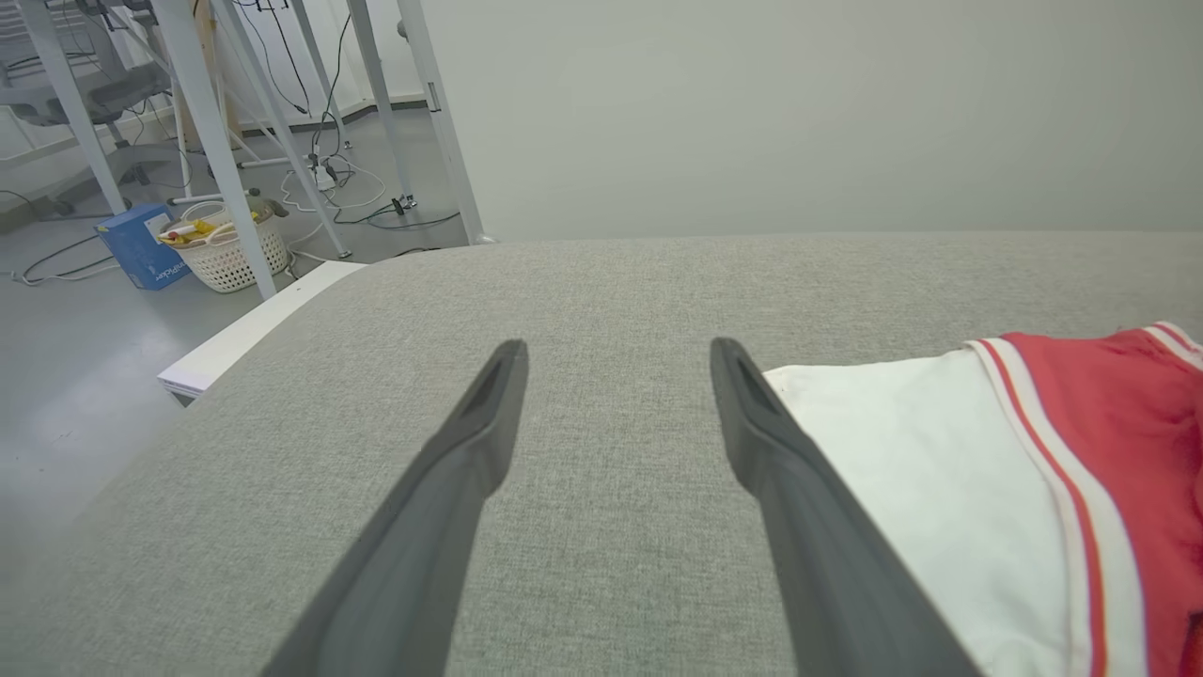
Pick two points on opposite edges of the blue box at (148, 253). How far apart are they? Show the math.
Real span ≈ 19.9 cm
Endpoints: (128, 211), (165, 286)
Span in the image = √((165 - 128)² + (286 - 211)²) = 84 px
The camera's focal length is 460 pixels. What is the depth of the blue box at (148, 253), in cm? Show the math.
Depth = focal length × real span / span in the image = 460 × 19.9 / 84 = 109.0 cm
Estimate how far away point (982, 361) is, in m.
0.20
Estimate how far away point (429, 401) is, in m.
0.24
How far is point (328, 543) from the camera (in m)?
0.18
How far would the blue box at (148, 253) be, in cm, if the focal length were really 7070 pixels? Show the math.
Depth = focal length × real span / span in the image = 7070 × 19.9 / 84 = 1674.9 cm
